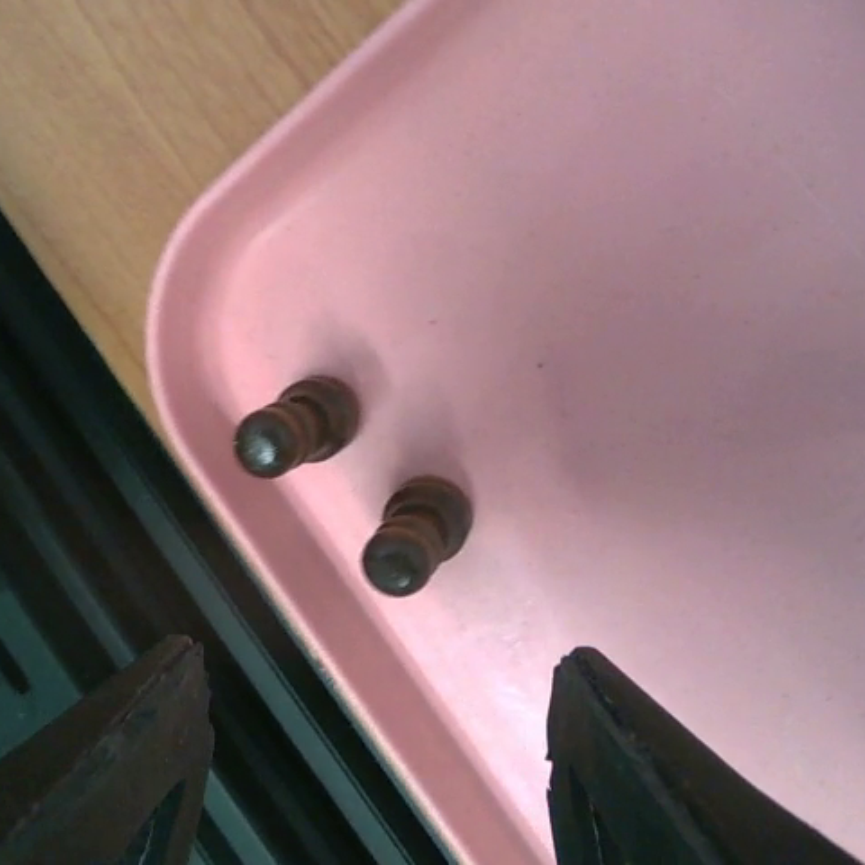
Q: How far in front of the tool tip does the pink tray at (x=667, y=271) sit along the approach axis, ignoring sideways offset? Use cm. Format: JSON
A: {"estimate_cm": 4.0}
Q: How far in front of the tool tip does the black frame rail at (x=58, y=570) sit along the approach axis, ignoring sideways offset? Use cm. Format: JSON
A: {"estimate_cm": 6.2}
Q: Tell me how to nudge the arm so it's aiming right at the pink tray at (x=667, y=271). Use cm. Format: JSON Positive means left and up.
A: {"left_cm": -4.4, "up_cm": 4.7}
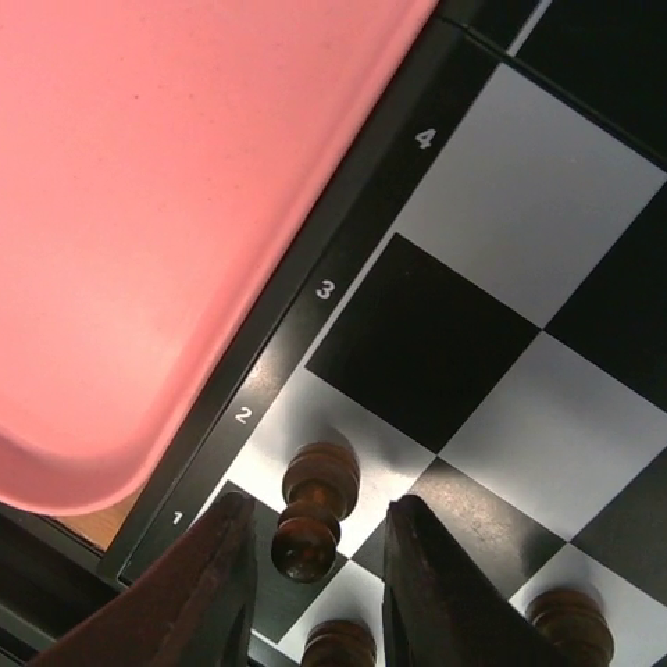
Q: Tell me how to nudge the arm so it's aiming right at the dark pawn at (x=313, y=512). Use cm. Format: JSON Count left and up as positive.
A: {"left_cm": 0.2, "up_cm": 0.2}
